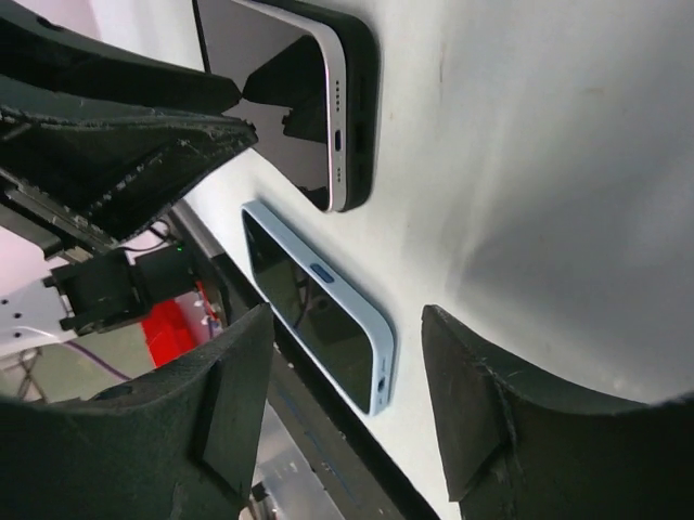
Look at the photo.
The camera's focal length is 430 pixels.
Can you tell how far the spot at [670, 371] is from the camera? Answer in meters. 0.10 m
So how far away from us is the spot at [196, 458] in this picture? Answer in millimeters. 75 mm
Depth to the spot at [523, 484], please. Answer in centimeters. 7 cm
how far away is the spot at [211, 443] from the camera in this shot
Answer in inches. 3 in
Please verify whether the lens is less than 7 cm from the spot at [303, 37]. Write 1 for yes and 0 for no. 0
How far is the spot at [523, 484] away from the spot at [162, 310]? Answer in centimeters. 89 cm
